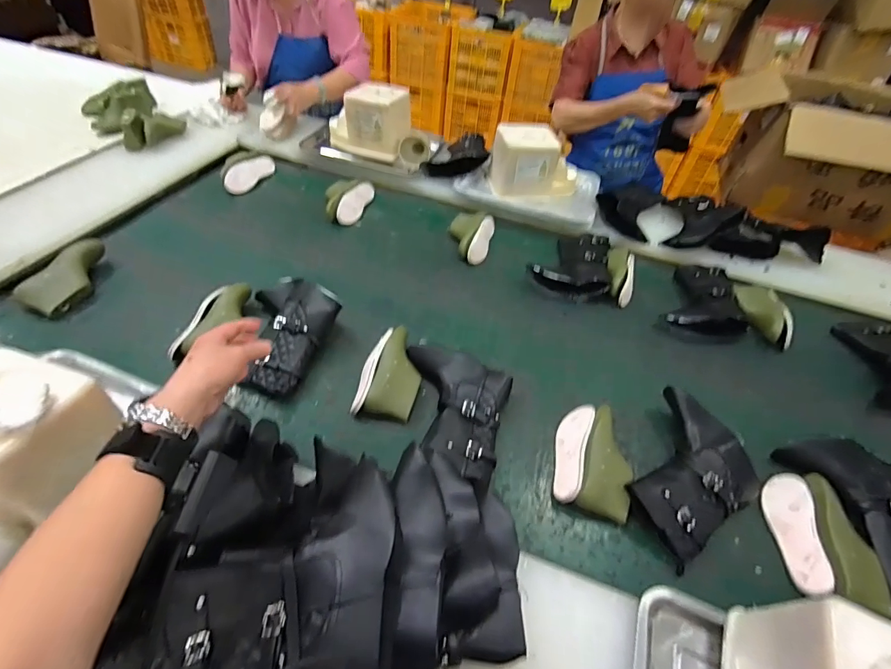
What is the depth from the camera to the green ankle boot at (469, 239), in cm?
107.7
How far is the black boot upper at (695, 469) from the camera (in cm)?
67.5
